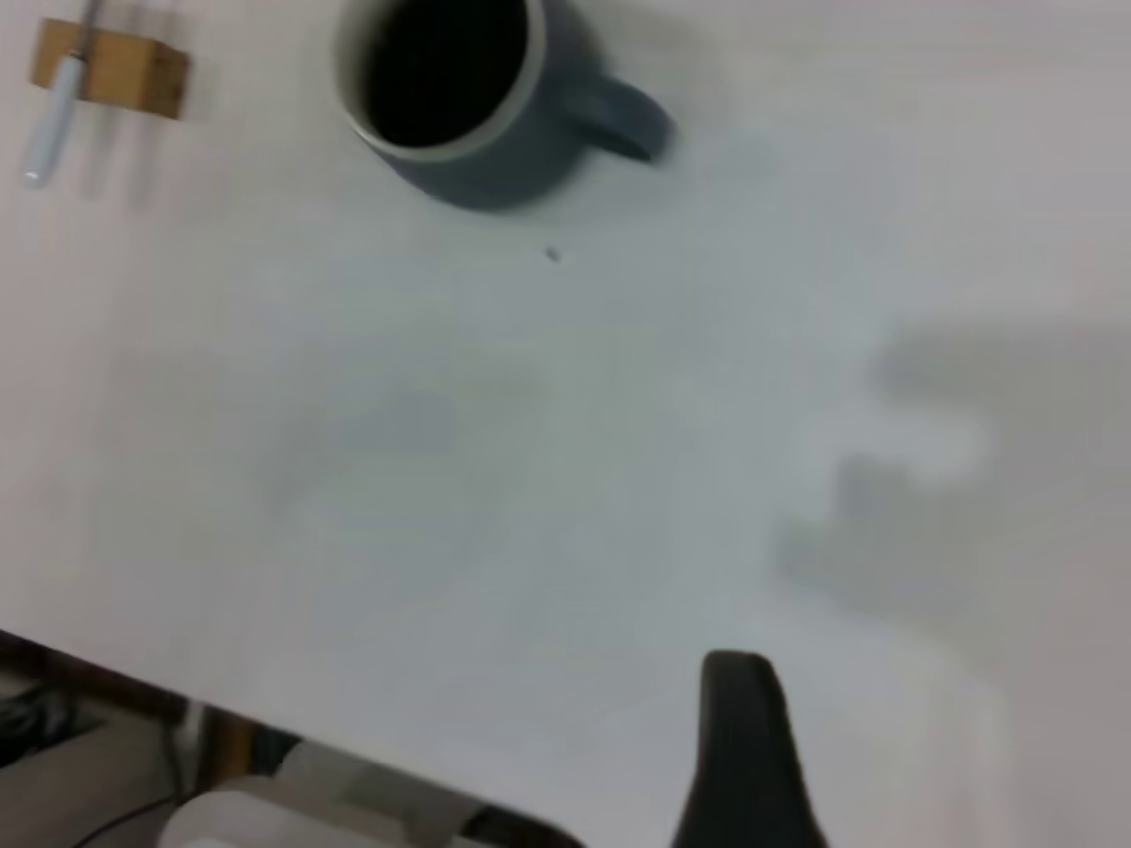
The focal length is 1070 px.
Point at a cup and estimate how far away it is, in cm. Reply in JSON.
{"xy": [481, 96], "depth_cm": 47.3}
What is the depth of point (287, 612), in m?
0.507
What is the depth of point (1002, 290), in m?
0.430
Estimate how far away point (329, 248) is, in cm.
50.3
